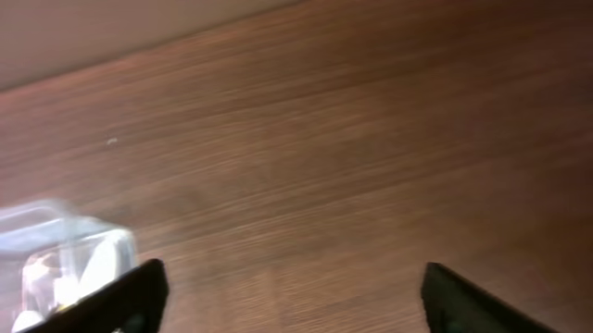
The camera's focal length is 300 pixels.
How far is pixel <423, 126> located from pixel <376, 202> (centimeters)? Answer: 10.1 cm
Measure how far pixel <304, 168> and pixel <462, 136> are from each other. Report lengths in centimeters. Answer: 17.4 cm
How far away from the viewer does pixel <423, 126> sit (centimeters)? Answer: 32.5 cm
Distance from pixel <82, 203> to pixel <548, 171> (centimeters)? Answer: 48.5 cm
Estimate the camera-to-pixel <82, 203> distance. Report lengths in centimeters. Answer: 31.1 cm
